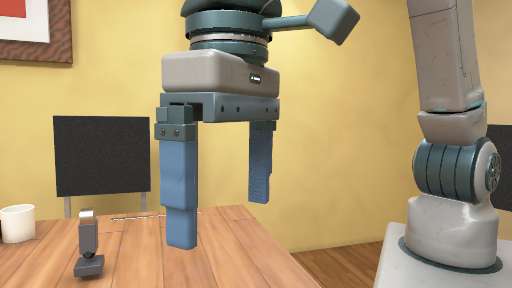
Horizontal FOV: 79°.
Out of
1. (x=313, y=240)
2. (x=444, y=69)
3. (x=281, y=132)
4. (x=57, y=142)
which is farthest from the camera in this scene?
(x=313, y=240)

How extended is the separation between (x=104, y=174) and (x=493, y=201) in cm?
201.1

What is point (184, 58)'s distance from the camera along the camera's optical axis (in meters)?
0.205

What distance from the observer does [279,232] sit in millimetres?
2435

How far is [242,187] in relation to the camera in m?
2.298

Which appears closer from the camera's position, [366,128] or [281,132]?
[281,132]

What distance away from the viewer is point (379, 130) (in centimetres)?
263.3

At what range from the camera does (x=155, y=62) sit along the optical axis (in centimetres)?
201.7

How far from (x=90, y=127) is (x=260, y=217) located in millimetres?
1332

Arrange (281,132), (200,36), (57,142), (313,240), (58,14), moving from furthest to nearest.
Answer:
1. (313,240)
2. (281,132)
3. (58,14)
4. (57,142)
5. (200,36)

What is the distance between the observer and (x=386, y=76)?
102.23 inches

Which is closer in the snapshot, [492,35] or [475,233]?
[475,233]

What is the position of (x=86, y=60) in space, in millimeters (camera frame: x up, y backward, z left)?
(506, -1892, 1028)

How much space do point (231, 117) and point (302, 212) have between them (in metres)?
2.364

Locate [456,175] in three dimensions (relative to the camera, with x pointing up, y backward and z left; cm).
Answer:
(-5.2, -51.2, -32.9)

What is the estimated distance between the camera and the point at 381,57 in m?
2.561

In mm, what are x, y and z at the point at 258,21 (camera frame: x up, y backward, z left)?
(89, -226, -2)

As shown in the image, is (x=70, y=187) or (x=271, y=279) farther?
(x=70, y=187)

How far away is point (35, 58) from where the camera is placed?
175.9cm

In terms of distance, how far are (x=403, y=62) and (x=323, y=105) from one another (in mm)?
840

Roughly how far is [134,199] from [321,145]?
1.428 metres

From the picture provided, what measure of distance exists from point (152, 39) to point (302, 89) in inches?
43.69

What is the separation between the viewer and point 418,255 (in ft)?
1.848
